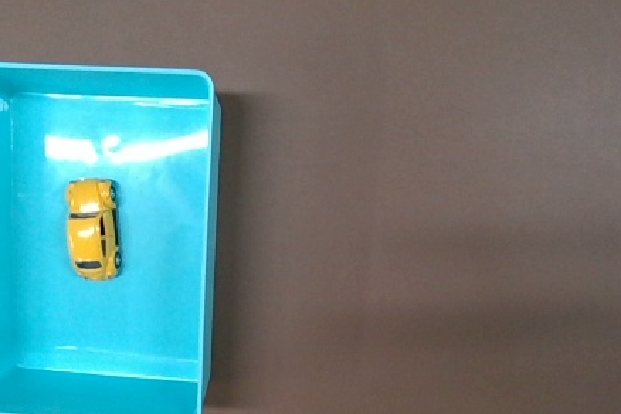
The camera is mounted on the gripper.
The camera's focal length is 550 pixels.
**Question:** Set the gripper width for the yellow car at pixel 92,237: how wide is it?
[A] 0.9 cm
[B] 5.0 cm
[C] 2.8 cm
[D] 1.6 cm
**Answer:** B

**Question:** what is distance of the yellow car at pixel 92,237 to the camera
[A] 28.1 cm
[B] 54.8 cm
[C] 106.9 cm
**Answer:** B

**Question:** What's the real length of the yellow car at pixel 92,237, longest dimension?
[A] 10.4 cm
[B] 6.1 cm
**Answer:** A

